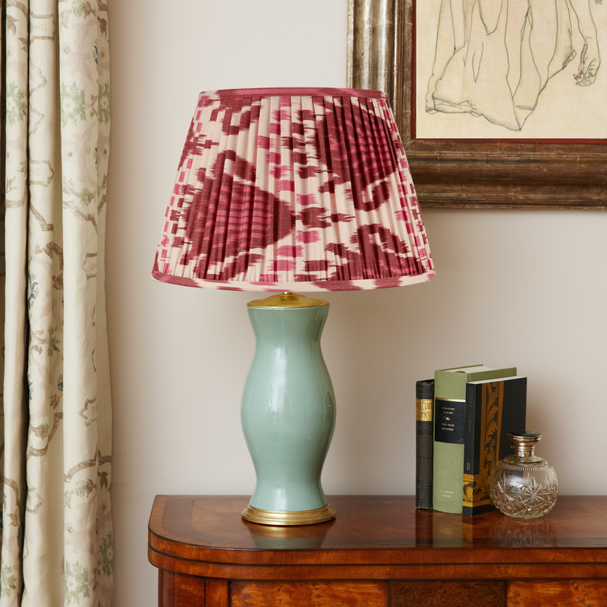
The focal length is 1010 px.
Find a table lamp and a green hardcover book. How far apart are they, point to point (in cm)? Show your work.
Table lamp: at (283, 243), depth ≈ 133.6 cm
Green hardcover book: at (454, 430), depth ≈ 157.2 cm
Gap across the image ≈ 38.1 cm
Depth gap = 157.2 - 133.6 = 23.6 cm
Straight-line distance = sqrt(gap across the image^2 + depth gap^2) = sqrt(38.1^2 + 23.6^2) = 44.8 cm
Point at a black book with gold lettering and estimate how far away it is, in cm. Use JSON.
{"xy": [489, 435], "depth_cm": 157.9}
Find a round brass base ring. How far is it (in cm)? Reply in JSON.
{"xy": [288, 516], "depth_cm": 150.2}
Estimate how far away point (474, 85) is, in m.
1.755
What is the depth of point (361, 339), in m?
1.797
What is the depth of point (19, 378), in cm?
162.1
